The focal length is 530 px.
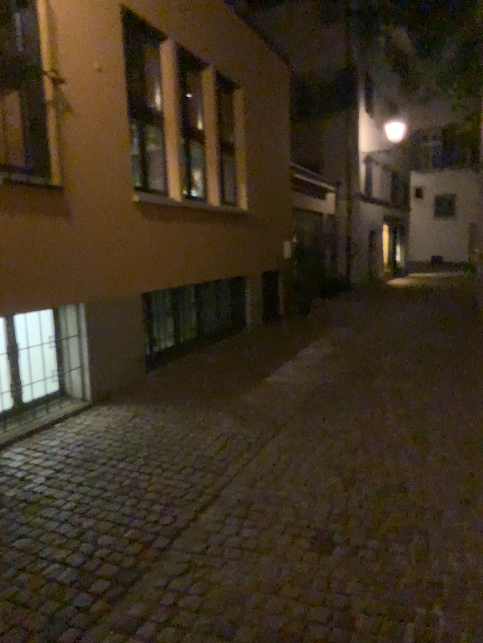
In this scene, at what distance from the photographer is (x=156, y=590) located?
2.45 meters

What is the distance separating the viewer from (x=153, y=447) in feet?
13.4

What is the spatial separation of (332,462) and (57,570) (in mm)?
1928

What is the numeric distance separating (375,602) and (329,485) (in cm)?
113

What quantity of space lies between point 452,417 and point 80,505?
10.0ft

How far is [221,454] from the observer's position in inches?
155

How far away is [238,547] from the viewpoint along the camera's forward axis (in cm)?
273

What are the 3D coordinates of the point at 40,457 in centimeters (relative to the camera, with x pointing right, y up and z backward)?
(-149, -107, -392)

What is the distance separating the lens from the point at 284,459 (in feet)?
12.5

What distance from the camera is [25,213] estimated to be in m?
4.34

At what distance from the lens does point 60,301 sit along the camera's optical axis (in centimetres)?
480

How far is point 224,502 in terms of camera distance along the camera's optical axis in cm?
322

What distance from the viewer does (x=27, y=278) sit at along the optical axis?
174 inches

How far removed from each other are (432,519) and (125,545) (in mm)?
1673

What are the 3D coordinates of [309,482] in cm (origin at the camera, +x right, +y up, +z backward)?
(45, -110, -343)

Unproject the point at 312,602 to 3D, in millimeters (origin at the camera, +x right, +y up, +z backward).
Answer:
(310, -1253, -2281)
